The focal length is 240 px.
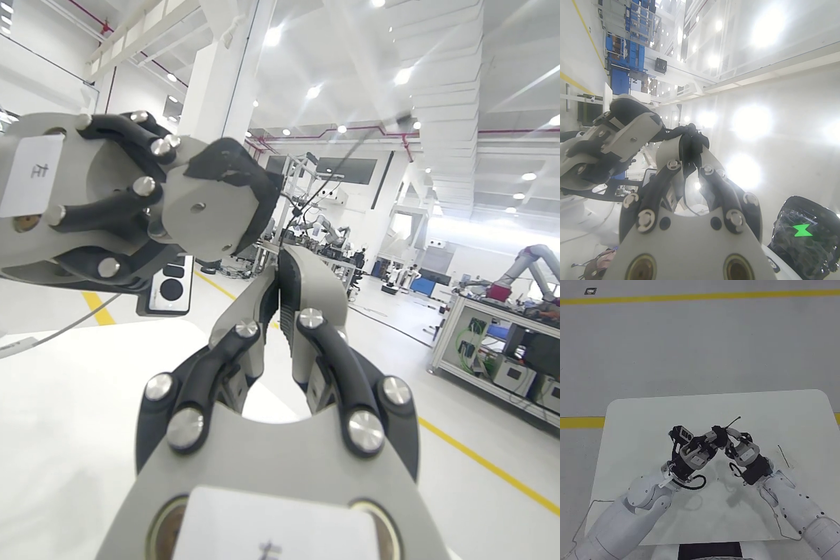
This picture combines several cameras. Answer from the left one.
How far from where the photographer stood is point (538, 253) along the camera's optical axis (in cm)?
254.4

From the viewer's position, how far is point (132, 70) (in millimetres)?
5960

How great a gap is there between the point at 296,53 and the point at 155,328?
21.200ft

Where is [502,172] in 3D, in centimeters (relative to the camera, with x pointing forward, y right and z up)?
(538.8, 518.8, 252.4)

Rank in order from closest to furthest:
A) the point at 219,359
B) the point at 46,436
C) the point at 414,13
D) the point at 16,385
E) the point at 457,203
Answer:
the point at 219,359 < the point at 46,436 < the point at 16,385 < the point at 414,13 < the point at 457,203

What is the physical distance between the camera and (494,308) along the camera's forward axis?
253.1 cm

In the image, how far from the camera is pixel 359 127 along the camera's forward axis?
238.36 inches

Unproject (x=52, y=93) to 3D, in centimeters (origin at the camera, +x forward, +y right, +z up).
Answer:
(536.6, -557.2, 457.9)

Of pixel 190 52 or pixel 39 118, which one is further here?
pixel 190 52

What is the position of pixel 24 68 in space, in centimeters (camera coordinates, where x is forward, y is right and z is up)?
(483.5, -574.0, 474.2)

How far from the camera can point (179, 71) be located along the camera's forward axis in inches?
232.43

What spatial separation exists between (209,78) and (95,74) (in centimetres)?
403.8

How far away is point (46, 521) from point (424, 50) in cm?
592.0

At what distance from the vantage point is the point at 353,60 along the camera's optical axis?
4.245 meters

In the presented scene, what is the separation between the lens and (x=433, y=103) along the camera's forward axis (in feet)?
14.116

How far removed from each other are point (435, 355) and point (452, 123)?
4646mm

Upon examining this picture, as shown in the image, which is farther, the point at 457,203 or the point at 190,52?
the point at 457,203

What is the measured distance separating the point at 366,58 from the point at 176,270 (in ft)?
19.626

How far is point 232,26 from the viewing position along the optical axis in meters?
3.946

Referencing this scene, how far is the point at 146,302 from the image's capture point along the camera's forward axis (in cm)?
18.7

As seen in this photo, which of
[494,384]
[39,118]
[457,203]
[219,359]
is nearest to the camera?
[219,359]

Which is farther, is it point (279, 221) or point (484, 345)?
point (279, 221)

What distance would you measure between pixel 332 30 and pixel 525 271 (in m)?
5.021
